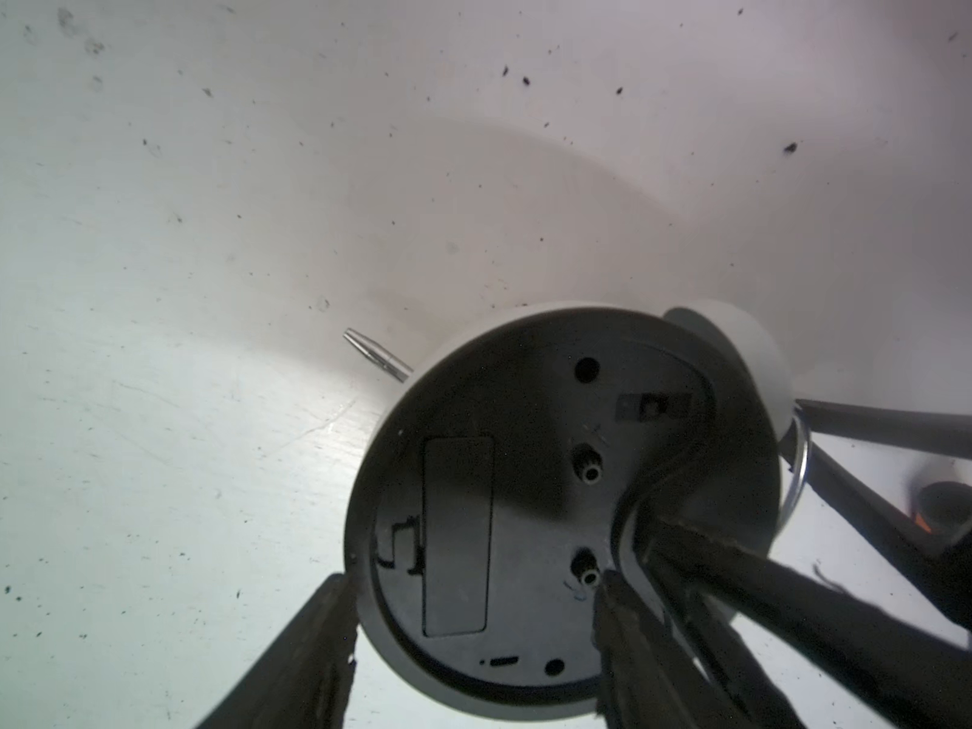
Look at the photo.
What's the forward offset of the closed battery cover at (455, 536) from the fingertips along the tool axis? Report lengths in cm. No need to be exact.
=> Approximately 1 cm
